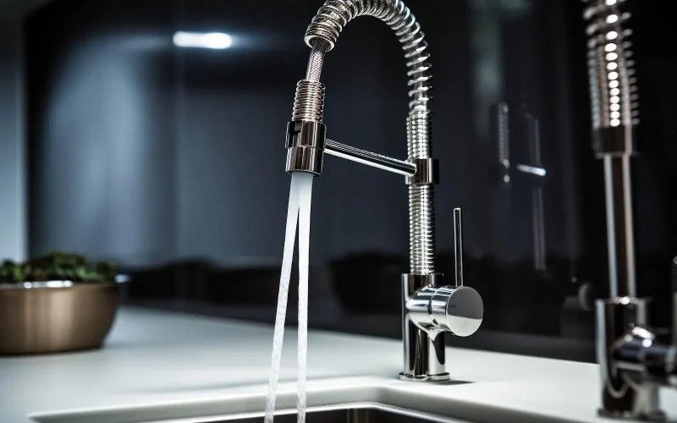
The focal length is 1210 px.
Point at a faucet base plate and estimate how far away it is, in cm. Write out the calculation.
Location: (425, 377)
Edge pixels: (399, 377), (450, 377)
Size in pixels = 450 − 399 = 51 px
Actual size ≈ 5.2 cm
Depth = focal length × actual size / size in pixels = 1210 × 5.2 / 51 = 123.4 cm
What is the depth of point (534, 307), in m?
1.39
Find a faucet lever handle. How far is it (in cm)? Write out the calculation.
Location: (458, 246)
Edge pixels: (457, 208), (459, 286)
Size in pixels = √((459 − 457)² + (286 − 208)²) = 78 px
Actual size ≈ 8.0 cm
Depth = focal length × actual size / size in pixels = 1210 × 8.0 / 78 = 124.1 cm
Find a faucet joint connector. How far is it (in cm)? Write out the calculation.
Location: (305, 146)
Edge pixels: (305, 171), (306, 120)
Size in pixels = √((306 − 305)² + (171 − 120)²) = 51 px
Actual size ≈ 4.7 cm
Depth = focal length × actual size / size in pixels = 1210 × 4.7 / 51 = 111.5 cm
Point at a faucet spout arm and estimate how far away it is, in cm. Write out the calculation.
Location: (370, 158)
Edge pixels: (325, 145), (415, 172)
Size in pixels = √((415 − 325)² + (172 − 145)²) = 94 px
Actual size ≈ 9.5 cm
Depth = focal length × actual size / size in pixels = 1210 × 9.5 / 94 = 122.3 cm
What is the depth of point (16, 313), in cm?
150.8
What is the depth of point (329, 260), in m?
1.76
